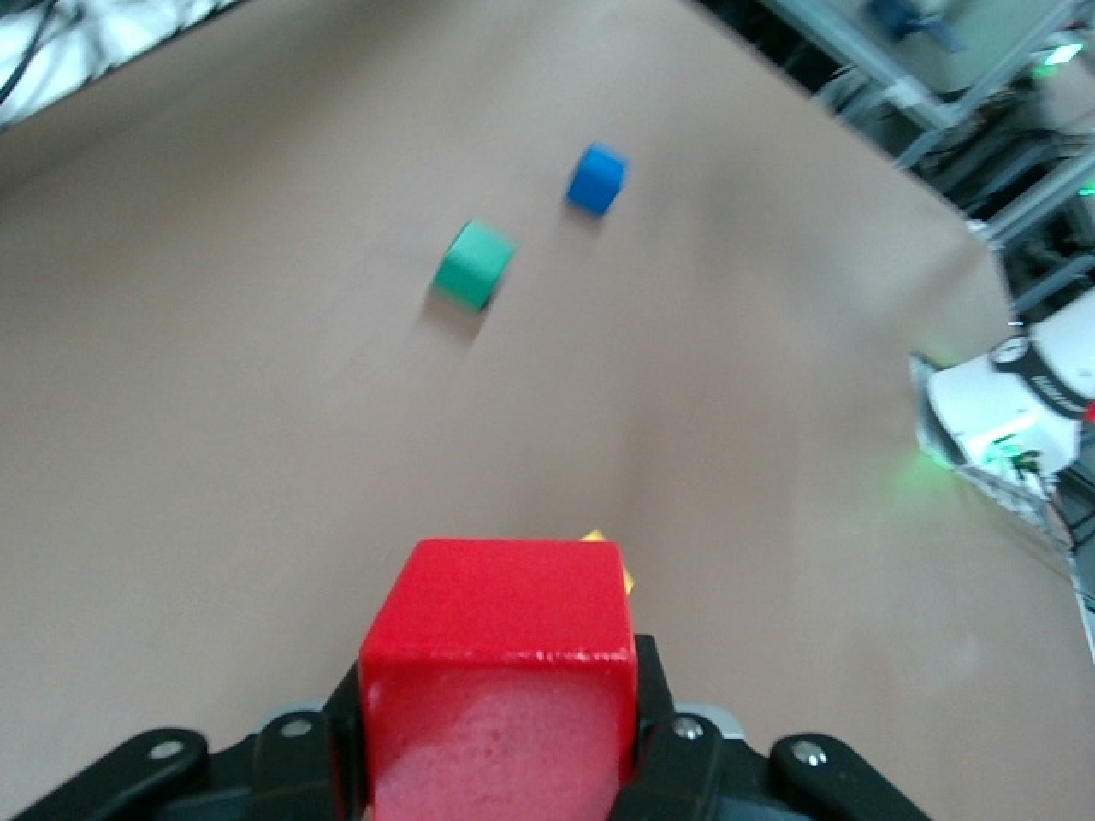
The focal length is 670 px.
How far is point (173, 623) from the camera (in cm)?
38.0
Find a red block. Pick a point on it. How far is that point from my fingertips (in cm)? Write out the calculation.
Where the fingertips would meet: at (511, 668), depth ~ 16.4 cm
Red block: at (502, 685), depth ~ 12.4 cm
Forward = object depth - fingertip depth = 12.4 - 16.4 = -4.0 cm
Right of the fingertips ~ 0.1 cm
Down from the fingertips ~ -1.2 cm
Distance = sqrt(forward**2 + right**2 + down**2) = sqrt((-4.0)**2 + 0.1**2 + (-1.2)**2) = 4.2 cm
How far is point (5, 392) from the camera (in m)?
0.397
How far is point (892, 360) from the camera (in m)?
0.965
